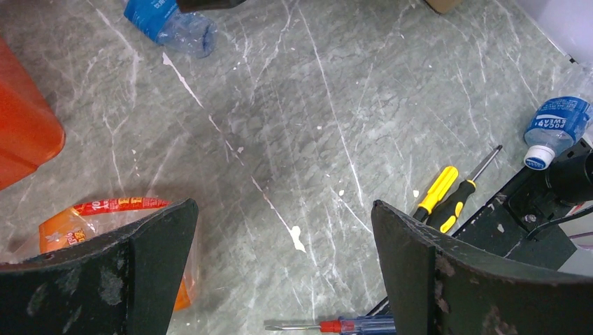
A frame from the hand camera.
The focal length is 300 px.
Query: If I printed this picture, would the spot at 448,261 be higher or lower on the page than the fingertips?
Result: lower
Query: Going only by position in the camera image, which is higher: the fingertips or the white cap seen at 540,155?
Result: the white cap seen at 540,155
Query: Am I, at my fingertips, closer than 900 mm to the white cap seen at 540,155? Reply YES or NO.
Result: YES
